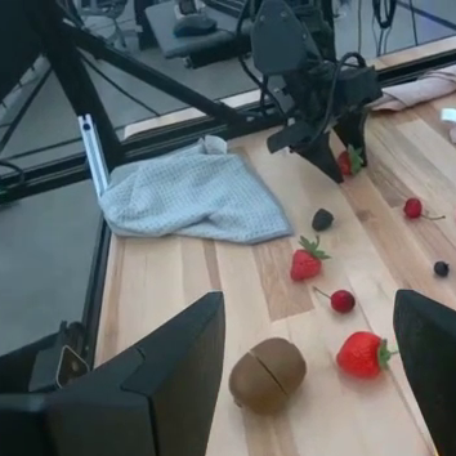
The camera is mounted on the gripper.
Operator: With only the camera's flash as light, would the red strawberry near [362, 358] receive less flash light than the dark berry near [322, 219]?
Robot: No
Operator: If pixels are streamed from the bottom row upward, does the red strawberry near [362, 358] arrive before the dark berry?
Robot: Yes
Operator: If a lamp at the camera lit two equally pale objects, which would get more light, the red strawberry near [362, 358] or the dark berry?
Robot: The red strawberry
